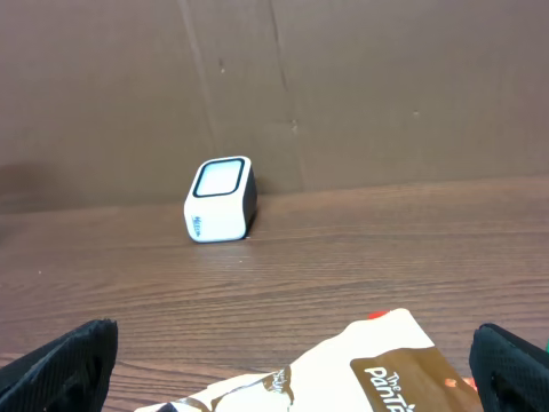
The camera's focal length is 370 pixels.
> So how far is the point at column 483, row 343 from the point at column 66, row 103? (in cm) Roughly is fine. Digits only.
80
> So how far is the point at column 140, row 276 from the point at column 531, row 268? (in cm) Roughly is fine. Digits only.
46
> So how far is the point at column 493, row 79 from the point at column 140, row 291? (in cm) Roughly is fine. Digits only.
55
